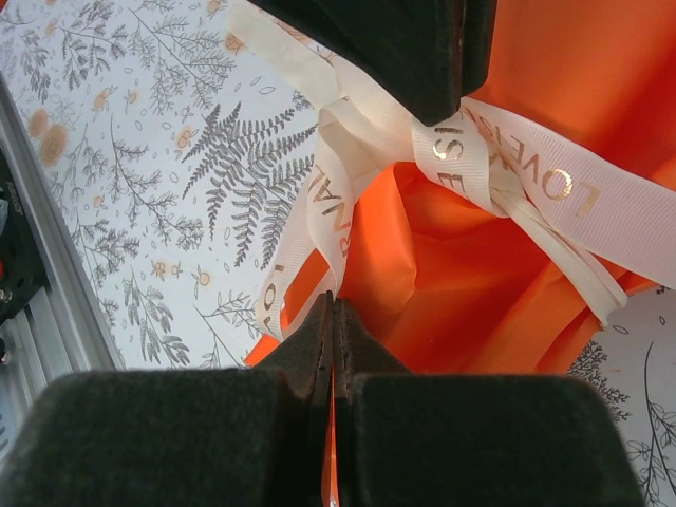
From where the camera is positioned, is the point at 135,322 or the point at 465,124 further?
the point at 135,322

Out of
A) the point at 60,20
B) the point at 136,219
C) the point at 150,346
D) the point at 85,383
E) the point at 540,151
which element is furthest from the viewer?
the point at 60,20

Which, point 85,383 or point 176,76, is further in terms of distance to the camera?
point 176,76

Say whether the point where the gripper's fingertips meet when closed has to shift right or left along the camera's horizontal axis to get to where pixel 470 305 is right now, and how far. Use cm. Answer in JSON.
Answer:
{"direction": "right", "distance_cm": 4.5}

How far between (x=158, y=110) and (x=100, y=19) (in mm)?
144

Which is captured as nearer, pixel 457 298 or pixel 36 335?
pixel 457 298

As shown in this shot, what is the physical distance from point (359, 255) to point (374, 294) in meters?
0.014

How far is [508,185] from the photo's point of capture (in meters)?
0.133

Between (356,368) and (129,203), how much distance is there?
29.1 centimetres

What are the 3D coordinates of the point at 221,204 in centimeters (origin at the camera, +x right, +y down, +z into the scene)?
(-7.9, -3.2, 27.6)

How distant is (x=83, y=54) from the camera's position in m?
0.381

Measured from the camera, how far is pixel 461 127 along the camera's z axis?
12.8cm

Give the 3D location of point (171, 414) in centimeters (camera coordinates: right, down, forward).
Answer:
(-1.3, 1.3, 3.2)

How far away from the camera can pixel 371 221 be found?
0.140 metres

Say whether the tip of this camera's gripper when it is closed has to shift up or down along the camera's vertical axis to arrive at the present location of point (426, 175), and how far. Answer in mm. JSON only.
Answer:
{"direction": "up", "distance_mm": 44}

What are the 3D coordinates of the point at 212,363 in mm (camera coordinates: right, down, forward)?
(-79, 69, 257)

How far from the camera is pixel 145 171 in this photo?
12.38 inches

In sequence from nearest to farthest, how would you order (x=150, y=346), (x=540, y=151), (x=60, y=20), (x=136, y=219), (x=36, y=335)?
1. (x=540, y=151)
2. (x=150, y=346)
3. (x=136, y=219)
4. (x=36, y=335)
5. (x=60, y=20)

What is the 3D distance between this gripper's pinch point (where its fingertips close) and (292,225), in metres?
0.033

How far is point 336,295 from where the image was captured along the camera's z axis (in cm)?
14.0

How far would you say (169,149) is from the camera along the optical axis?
30.7 centimetres

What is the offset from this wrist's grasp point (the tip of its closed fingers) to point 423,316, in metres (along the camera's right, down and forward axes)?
(0.029, 0.002, -0.013)

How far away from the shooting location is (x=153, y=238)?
0.298 metres

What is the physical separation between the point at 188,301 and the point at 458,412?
265 millimetres

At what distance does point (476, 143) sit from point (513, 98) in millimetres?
28

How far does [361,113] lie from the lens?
0.156 m

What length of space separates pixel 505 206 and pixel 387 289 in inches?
1.82
